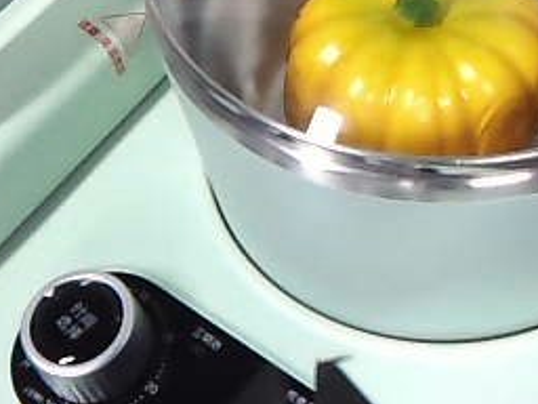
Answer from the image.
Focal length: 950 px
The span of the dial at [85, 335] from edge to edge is 3.2 cm.
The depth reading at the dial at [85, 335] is 26.2 cm.
